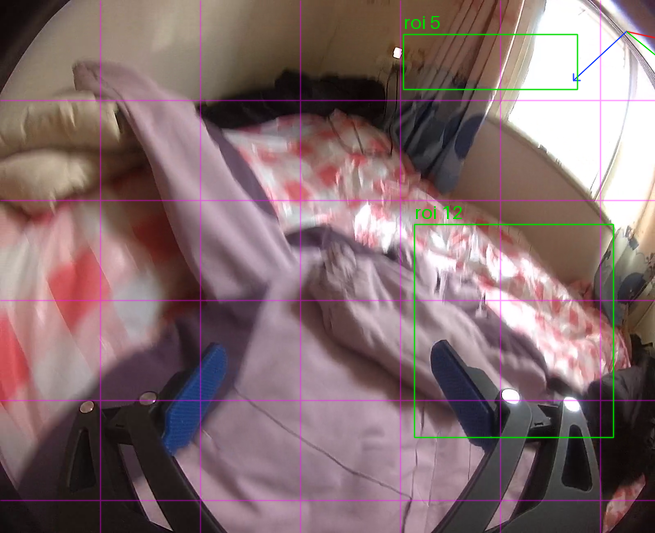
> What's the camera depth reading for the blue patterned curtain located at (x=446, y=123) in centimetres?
69.6 centimeters or so.
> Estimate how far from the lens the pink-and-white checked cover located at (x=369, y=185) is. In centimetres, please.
Depth: 61.7 centimeters.
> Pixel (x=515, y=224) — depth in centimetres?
Approximately 83.2 centimeters.
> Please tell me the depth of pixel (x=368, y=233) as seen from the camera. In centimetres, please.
Roughly 52.0 centimeters from the viewpoint.
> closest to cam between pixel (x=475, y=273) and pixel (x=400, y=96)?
Going with pixel (x=475, y=273).
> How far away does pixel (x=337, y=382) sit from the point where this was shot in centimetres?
Approximately 22.2 centimeters.
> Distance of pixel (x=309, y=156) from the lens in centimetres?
Roughly 58.1 centimeters from the viewpoint.
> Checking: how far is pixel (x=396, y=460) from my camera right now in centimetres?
Approximately 18.9 centimeters.
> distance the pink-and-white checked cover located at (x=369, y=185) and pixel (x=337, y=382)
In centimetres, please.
About 52.5 centimeters apart.
